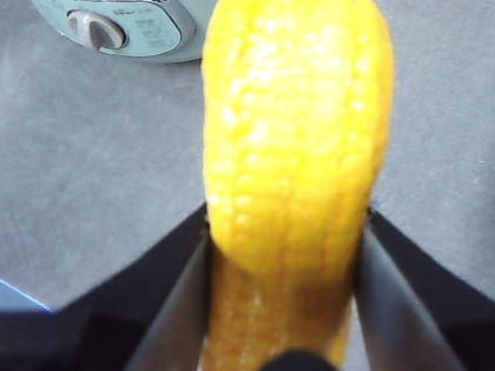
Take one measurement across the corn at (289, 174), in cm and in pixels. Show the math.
Physical size ≈ 3.4 cm
Opposite edges: (202, 173), (376, 175)
Size in pixels = sqrt((376 - 202)^2 + (175 - 173)^2) = 174 px
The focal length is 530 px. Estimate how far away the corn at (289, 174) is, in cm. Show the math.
Distance from the camera = focal length * physical size / size in pixels = 530 * 3.4 / 174 = 10.4 cm
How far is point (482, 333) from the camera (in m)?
0.068
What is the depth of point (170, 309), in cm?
8.9
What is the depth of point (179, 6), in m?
0.350
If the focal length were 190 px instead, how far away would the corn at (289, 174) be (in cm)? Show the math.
Distance from the camera = focal length * physical size / size in pixels = 190 * 3.4 / 174 = 3.7 cm
